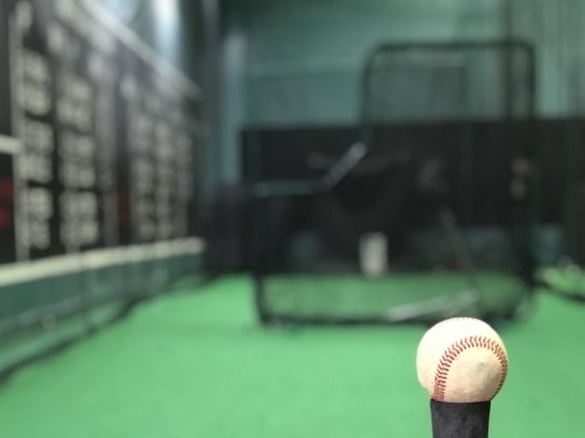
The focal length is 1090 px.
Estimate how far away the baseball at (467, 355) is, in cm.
103.3
